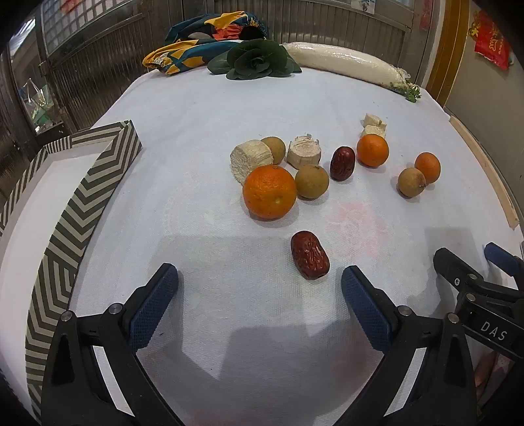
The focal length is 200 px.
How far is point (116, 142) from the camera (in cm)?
14.1
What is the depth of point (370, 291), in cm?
8.0
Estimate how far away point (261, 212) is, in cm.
12.2
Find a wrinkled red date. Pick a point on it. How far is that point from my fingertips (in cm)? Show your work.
Where the fingertips would meet: pixel (259, 266), depth ≈ 13.1 cm
Wrinkled red date: pixel (310, 258), depth ≈ 10.4 cm
Ahead = object depth − fingertip depth = 10.4 − 13.1 = -2.7 cm
Right of the fingertips ≈ 2.7 cm
Down from the fingertips ≈ -1.1 cm
Distance = √(ahead² + right² + down²) = √((-2.7)² + 2.7² + (-1.1)²) = 4.0 cm
